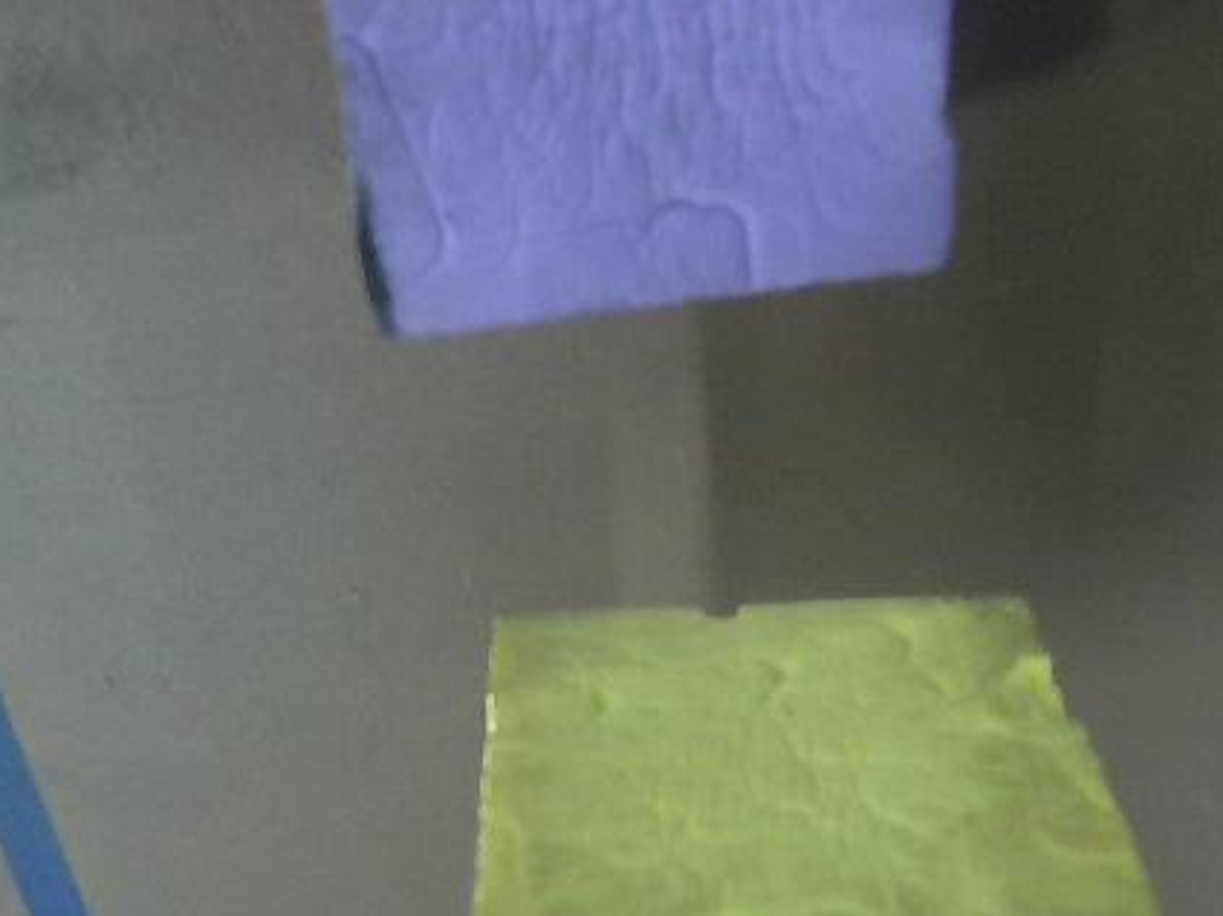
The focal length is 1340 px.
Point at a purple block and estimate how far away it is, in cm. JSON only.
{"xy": [640, 79], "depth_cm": 12.1}
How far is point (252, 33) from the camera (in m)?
0.171
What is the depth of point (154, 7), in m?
0.168
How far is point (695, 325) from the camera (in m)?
0.195
